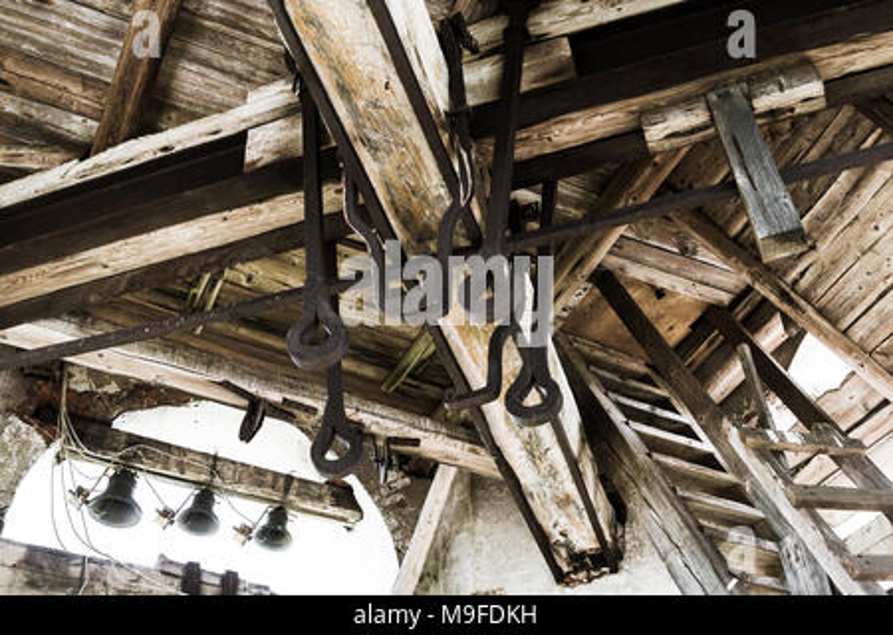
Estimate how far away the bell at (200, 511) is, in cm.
489.5
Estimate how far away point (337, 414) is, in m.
2.33
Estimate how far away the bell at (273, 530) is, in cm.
515.2
